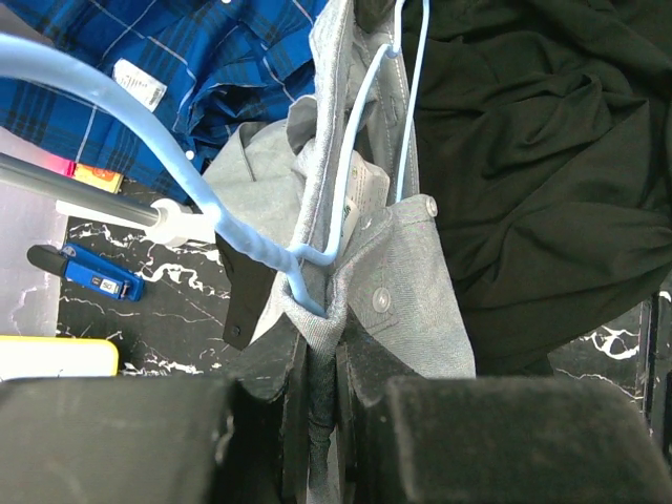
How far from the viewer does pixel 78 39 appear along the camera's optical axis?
41.7cm

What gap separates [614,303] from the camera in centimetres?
35.3

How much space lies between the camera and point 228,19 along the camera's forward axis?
1.504 feet

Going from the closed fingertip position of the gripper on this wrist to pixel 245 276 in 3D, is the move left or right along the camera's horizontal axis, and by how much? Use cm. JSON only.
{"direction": "left", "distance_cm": 9.2}

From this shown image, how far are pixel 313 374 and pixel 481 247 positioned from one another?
1.003 feet

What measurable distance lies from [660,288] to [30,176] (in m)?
0.548

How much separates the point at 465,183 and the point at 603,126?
11.8 cm

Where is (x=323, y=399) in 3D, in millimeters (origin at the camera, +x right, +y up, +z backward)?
(-1, -36, -102)

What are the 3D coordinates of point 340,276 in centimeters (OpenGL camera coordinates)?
(0.4, -0.6, -12.0)

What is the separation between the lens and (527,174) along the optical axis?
363 millimetres

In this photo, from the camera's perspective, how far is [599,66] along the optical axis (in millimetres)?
363

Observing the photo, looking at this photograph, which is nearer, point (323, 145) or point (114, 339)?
point (323, 145)

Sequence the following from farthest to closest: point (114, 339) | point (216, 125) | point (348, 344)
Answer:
point (114, 339) → point (216, 125) → point (348, 344)

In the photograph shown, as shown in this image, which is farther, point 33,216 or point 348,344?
point 33,216

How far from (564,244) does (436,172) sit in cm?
12.8

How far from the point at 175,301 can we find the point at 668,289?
1.700 ft

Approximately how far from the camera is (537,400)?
0.033 meters

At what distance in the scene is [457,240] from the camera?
38.3 centimetres

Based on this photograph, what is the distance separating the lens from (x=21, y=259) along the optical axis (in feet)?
1.827

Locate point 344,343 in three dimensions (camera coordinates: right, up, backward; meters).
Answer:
(0.004, -0.022, -0.102)

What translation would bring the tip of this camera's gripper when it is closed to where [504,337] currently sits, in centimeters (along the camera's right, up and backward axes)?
(16.2, -5.6, -22.4)

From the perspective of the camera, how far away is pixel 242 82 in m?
0.427

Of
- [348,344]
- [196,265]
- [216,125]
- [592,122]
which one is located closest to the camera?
[348,344]

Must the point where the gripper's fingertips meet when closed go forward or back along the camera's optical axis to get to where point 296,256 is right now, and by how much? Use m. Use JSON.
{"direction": "back", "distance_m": 0.042}

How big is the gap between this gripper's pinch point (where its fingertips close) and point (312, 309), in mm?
41

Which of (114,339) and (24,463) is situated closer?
(24,463)

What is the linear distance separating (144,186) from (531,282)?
1.564 ft
